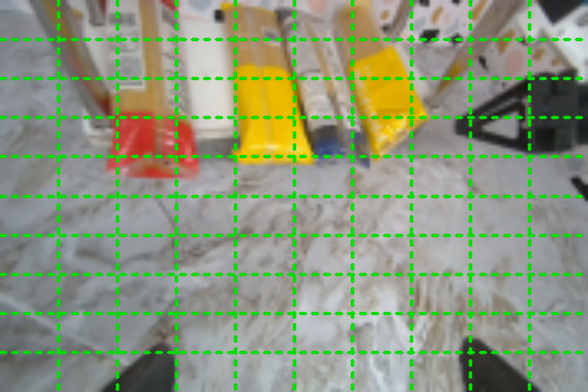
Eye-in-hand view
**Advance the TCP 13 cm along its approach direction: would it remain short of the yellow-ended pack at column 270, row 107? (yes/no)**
yes

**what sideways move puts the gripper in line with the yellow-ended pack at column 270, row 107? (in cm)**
5.4 cm left

